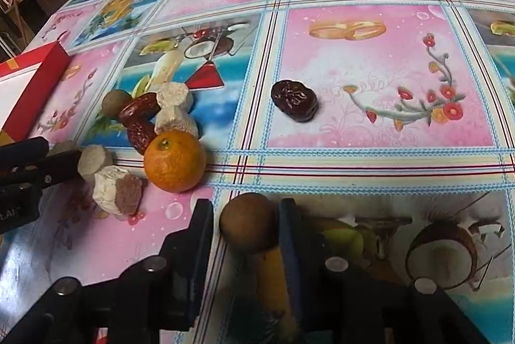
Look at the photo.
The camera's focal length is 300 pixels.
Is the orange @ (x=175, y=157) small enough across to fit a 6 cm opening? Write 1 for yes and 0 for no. 1
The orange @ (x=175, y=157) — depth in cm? 13.2 cm.
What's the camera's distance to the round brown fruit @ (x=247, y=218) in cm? 11.1 cm.
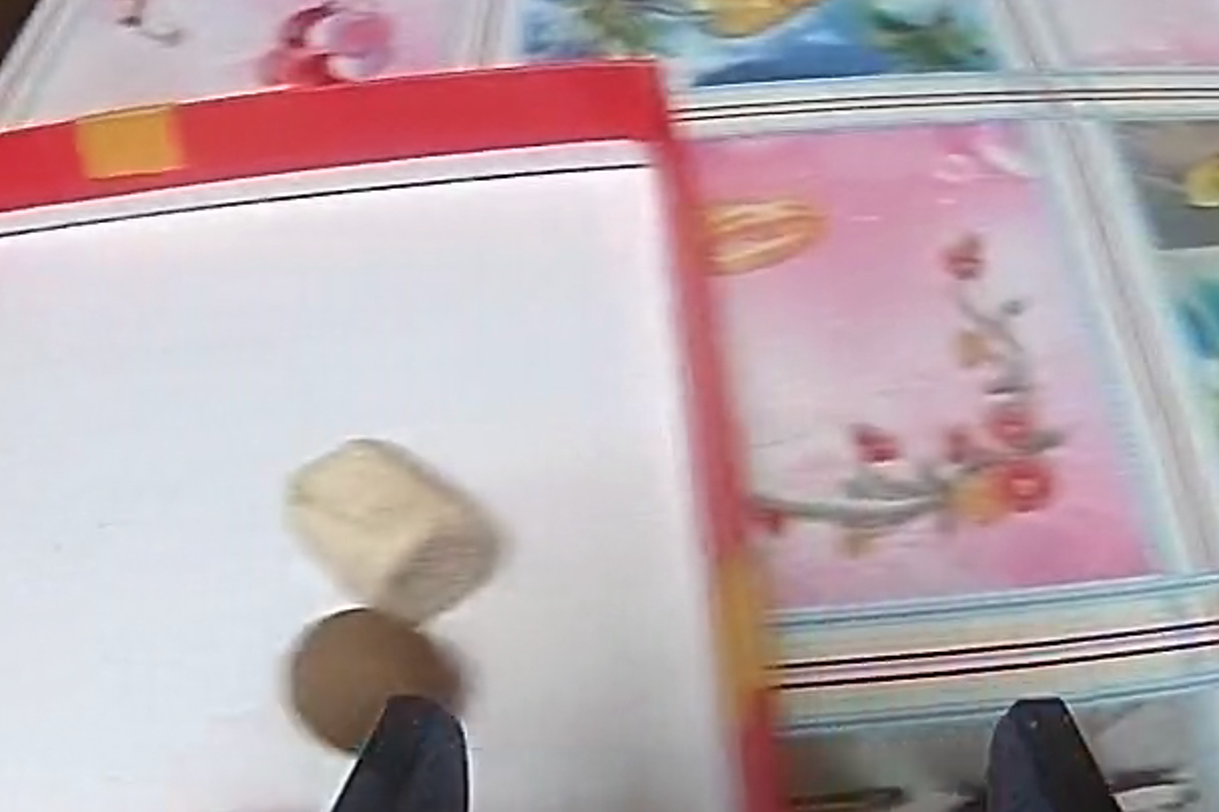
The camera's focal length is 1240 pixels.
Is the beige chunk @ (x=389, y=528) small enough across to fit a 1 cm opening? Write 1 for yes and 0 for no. 0
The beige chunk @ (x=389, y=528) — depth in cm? 18.6 cm.
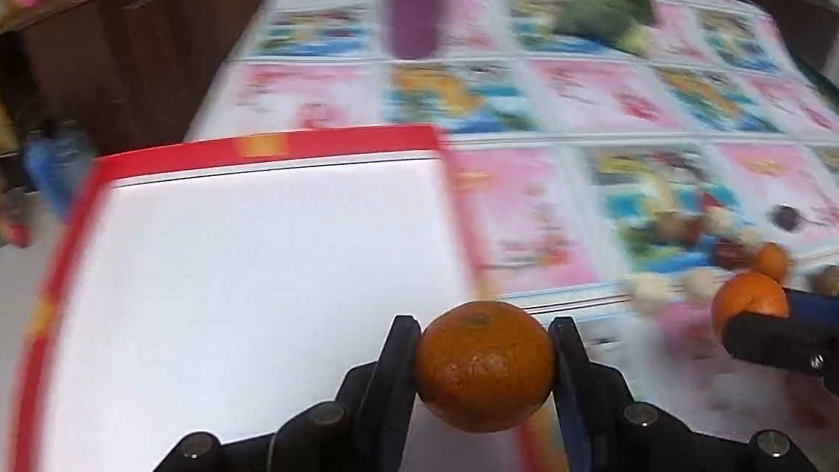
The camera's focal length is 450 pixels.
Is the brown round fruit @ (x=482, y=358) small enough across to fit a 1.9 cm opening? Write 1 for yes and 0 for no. 0
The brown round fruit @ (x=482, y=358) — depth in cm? 10.3 cm.
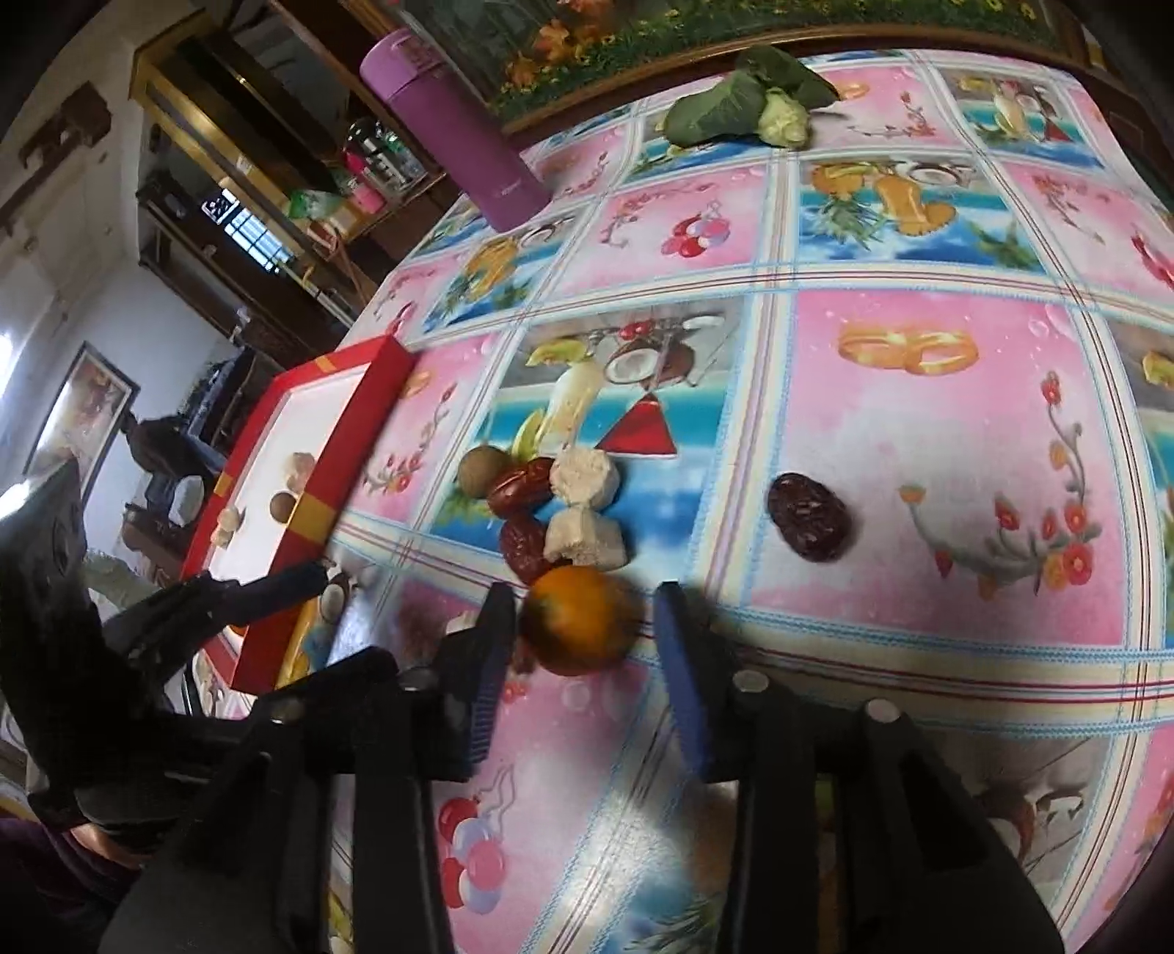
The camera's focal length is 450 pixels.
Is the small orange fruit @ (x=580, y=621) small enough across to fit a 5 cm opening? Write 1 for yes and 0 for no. 1
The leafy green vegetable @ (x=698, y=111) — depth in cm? 24.5 cm.
